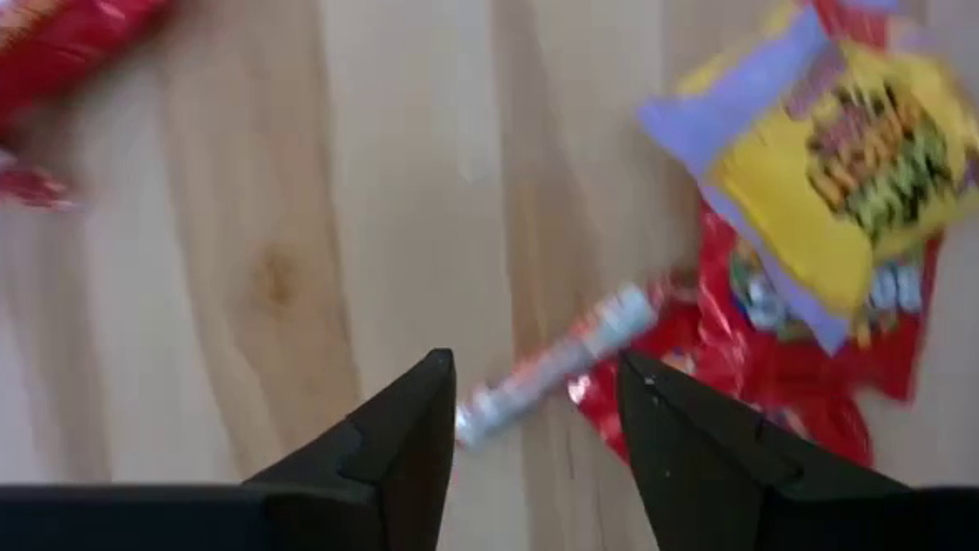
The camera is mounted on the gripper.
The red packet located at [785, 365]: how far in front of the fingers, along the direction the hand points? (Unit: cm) 3.3 cm.
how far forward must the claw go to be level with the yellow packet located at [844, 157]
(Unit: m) 0.039 m.
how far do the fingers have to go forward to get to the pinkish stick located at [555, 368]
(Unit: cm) 4.0 cm.
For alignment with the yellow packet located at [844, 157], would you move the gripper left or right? Right.
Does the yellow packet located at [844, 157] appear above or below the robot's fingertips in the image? Above.
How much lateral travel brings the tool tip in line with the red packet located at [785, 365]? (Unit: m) Right 0.070 m.
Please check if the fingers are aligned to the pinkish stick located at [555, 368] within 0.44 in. No.
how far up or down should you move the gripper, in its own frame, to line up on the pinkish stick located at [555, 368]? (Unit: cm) Down 2.2 cm.
